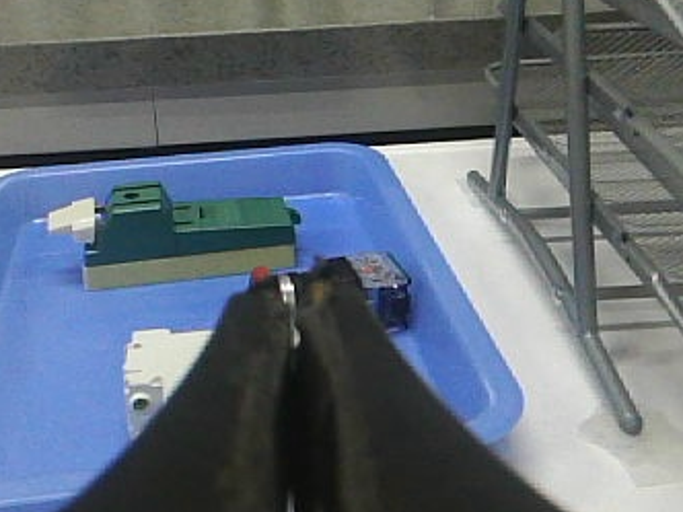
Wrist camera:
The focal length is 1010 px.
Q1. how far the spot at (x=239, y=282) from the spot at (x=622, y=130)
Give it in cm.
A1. approx. 23.1 cm

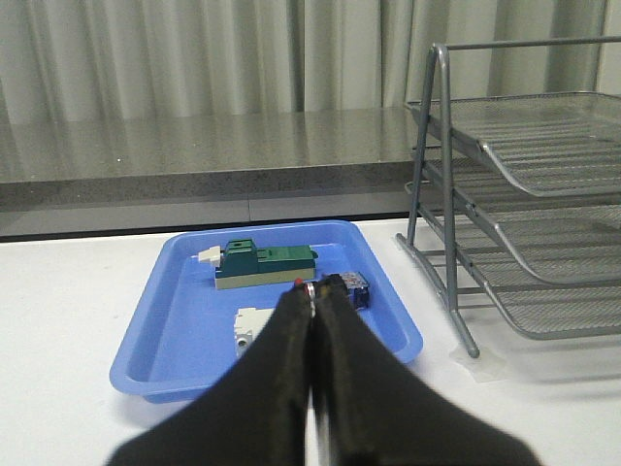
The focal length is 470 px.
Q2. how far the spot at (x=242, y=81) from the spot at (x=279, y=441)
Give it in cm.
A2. approx. 127.7 cm

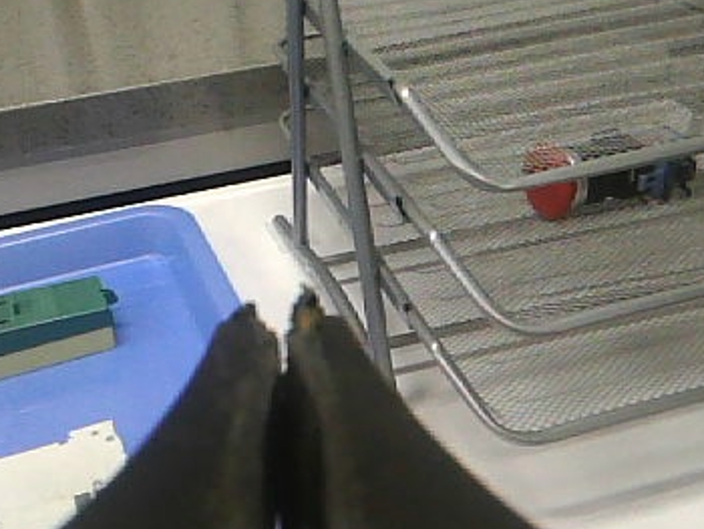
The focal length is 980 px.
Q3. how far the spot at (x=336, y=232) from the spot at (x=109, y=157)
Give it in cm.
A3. approx. 19.4 cm

